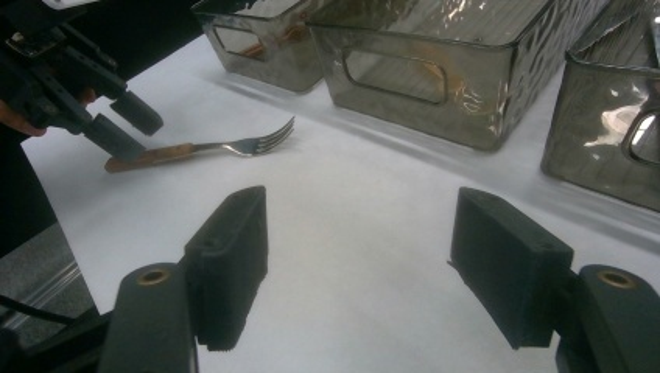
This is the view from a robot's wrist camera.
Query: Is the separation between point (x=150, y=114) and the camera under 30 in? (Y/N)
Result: Y
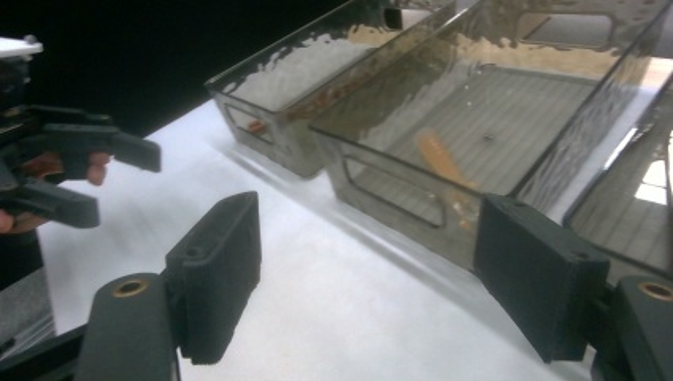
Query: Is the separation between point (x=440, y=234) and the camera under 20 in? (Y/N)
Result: Y
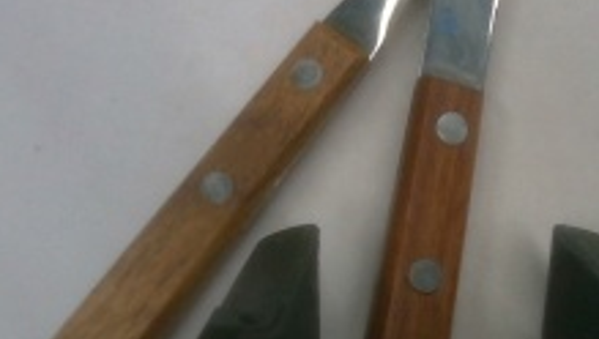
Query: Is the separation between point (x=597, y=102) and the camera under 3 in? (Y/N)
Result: N
